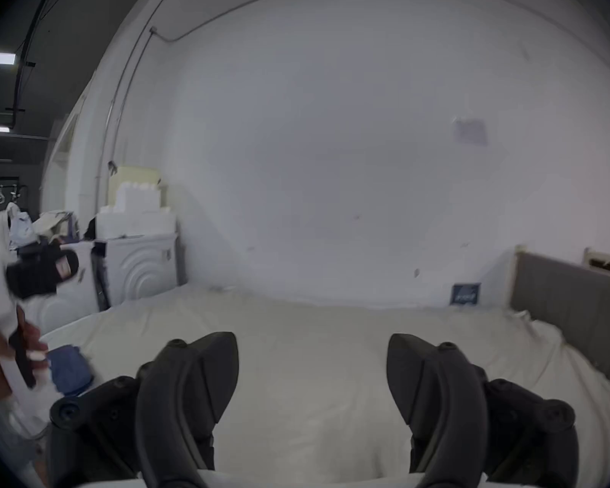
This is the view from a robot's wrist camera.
point <130, 224> depth from viewpoint ... 107 centimetres
point <183, 100> depth from viewpoint ... 148 centimetres
point <371, 234> depth from viewpoint ... 111 centimetres
point <273, 316> depth from viewpoint ... 94 centimetres
point <459, 305> depth from viewpoint ... 96 centimetres
point <331, 103> depth from viewpoint ... 110 centimetres
depth reading for point <352, 425> ... 36 centimetres
distance point <459, 305> to point <273, 316> ... 98 centimetres
